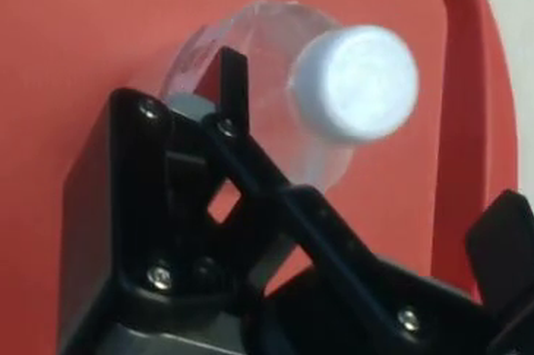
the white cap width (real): 3 centimeters
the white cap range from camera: 24 centimeters
